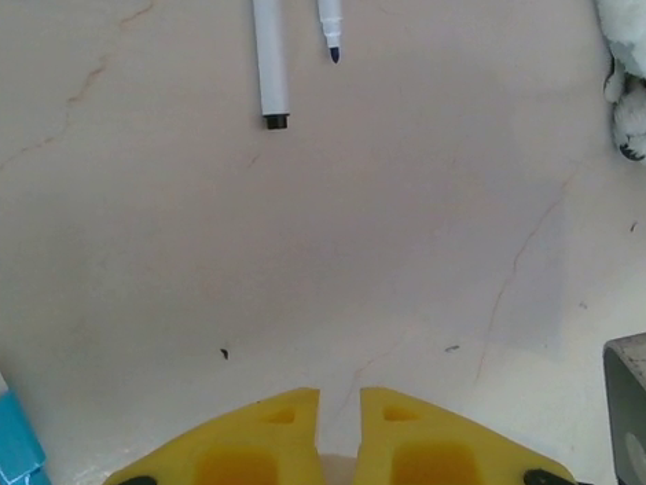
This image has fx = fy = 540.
How far away does point (94, 191) sit from the point where this was shot?
approximately 16.1 centimetres
Measure the straight-line distance from point (421, 127) to point (28, 39).
approximately 17.0 centimetres
What's the depth of point (436, 430) in this frame?
approximately 7.4 centimetres
Work out how far point (179, 190) is from the camera's viewpoint.
approximately 17.8 centimetres
which one is more distant point (421, 127) or point (28, 39)
point (421, 127)
